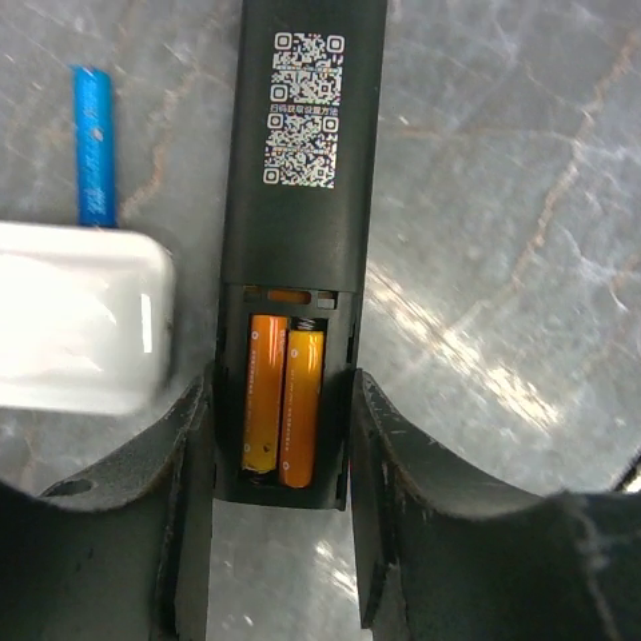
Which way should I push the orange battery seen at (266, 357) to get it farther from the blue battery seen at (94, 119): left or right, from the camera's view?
right
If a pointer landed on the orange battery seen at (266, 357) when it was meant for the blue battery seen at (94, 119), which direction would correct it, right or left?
left
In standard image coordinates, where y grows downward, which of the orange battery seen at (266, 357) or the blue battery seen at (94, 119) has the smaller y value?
the blue battery
